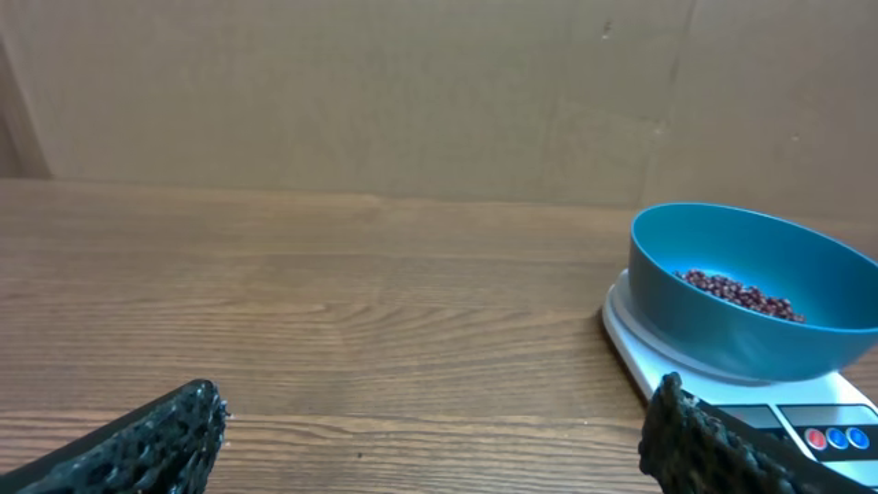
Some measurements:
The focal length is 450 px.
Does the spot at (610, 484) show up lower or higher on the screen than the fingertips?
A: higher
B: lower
B: lower

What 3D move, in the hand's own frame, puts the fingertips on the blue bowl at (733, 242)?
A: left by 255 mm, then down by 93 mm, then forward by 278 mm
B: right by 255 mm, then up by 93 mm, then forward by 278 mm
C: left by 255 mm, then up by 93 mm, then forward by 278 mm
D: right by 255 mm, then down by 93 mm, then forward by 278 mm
D: right by 255 mm, then down by 93 mm, then forward by 278 mm

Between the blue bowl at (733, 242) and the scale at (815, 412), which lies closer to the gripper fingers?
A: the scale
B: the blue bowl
A: the scale

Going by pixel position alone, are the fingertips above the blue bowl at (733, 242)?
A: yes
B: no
B: no

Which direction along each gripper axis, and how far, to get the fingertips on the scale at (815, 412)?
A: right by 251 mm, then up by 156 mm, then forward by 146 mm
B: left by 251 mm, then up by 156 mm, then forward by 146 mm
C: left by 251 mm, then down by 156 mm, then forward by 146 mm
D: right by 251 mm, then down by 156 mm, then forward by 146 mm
D: right by 251 mm, then down by 156 mm, then forward by 146 mm

